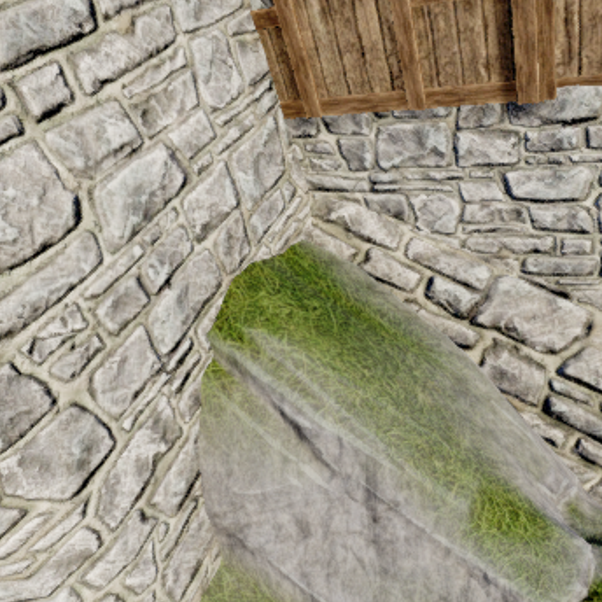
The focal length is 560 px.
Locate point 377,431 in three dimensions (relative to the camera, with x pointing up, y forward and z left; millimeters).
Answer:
(-992, 4429, -612)

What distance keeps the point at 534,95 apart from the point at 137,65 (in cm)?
296

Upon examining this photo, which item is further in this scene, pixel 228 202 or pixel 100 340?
pixel 228 202

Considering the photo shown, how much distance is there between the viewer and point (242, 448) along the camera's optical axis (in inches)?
181

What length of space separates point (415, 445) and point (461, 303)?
1.83 metres

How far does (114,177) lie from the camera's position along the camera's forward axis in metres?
3.65

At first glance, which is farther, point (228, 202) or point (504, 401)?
point (504, 401)

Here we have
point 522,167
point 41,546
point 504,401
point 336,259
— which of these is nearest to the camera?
point 41,546

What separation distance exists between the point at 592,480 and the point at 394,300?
129 inches

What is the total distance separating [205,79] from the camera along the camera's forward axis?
14.1 feet

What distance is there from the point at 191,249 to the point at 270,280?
0.87 metres

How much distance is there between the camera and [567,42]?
12.6 feet

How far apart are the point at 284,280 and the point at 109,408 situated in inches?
73.1

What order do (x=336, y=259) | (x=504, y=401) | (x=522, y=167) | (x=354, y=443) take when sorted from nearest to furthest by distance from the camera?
(x=354, y=443) → (x=522, y=167) → (x=504, y=401) → (x=336, y=259)

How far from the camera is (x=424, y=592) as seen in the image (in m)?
4.56

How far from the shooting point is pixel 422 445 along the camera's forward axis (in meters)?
4.51

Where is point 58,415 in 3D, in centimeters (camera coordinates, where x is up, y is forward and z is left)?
(-64, 348, 138)

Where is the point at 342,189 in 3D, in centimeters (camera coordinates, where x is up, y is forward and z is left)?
(117, 568, -44)

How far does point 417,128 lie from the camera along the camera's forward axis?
486 cm

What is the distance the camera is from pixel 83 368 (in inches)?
142

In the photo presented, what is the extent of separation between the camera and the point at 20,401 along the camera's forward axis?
326 centimetres

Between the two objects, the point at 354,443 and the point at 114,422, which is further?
the point at 354,443

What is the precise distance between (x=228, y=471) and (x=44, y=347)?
1895 millimetres
